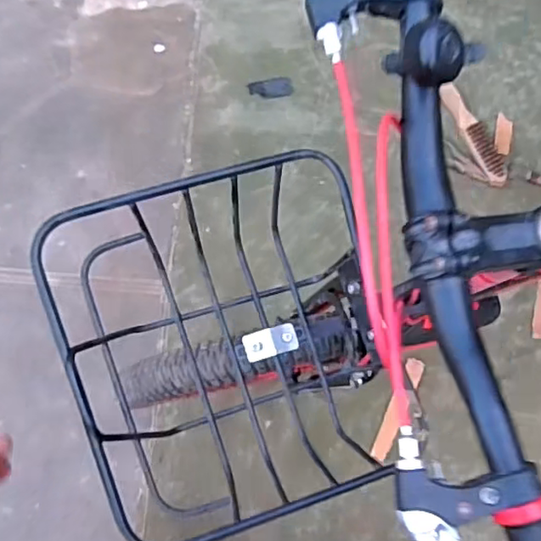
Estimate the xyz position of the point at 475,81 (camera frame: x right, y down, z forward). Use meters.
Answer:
(0.418, -0.367, 1.208)

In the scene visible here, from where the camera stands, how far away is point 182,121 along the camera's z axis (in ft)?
4.193

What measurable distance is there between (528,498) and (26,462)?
1071 millimetres

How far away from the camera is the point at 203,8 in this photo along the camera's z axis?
130.7 cm

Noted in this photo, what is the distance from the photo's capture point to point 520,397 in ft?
3.528

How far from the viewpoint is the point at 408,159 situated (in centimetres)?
37.2

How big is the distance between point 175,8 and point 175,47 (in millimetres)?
76

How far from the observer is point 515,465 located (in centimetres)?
30.0

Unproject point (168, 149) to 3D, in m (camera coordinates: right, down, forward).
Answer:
(-0.194, -0.231, 1.272)

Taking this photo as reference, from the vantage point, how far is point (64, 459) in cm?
114.1

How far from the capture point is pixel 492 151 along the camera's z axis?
47.09 inches

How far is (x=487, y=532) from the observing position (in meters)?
1.009

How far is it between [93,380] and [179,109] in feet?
1.877

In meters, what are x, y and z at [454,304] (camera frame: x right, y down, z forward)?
(0.112, 0.022, 0.345)

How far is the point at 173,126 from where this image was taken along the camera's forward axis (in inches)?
50.26
